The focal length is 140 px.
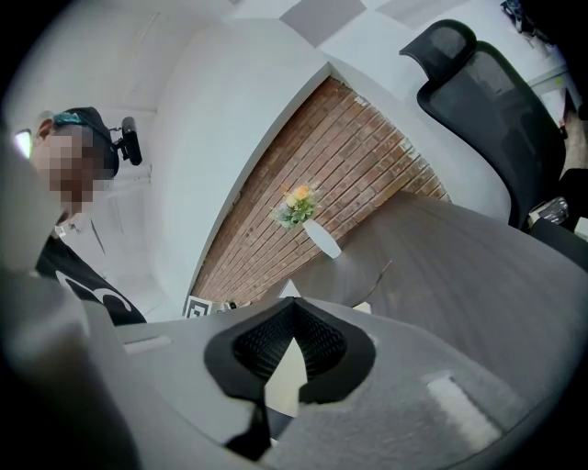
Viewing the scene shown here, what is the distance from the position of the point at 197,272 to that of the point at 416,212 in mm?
1980

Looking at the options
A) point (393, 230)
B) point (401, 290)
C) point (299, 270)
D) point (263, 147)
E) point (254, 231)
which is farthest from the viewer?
point (254, 231)

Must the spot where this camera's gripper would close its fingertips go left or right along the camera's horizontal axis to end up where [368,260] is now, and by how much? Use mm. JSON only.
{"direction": "right", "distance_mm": 221}

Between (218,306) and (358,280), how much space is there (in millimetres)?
334

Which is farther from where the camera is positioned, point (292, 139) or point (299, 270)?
point (299, 270)

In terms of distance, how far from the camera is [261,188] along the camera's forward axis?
2.785 ft

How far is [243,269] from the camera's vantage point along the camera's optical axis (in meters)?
1.19

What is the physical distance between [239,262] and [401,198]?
4.057 feet

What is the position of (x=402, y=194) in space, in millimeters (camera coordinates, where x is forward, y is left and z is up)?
(508, -469, 166)

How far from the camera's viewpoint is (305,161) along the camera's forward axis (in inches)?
27.38

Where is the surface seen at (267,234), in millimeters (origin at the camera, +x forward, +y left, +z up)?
(949, 189, -15)

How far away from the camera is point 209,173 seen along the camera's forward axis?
31.79 inches

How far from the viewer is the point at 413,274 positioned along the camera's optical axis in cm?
20.5

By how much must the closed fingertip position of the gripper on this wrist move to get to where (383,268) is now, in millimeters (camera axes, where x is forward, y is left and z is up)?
(186, -216, -33)

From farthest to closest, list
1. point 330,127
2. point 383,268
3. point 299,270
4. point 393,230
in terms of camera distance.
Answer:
1. point 299,270
2. point 330,127
3. point 393,230
4. point 383,268

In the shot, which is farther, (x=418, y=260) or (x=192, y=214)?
(x=192, y=214)

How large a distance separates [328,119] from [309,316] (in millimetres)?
809

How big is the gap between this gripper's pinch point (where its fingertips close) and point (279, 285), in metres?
0.90

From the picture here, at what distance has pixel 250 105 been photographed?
557 mm

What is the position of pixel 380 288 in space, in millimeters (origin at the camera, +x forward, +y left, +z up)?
(251, -177, -117)

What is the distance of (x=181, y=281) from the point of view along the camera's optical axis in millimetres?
1749

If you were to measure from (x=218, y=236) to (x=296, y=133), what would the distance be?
1042 millimetres

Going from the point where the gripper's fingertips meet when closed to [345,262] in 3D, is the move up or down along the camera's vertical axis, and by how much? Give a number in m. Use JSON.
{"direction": "down", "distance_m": 0.057}

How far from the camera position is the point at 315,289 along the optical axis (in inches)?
19.38

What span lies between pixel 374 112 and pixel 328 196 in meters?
0.49

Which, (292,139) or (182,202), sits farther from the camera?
(182,202)

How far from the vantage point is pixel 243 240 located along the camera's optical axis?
106.1 cm
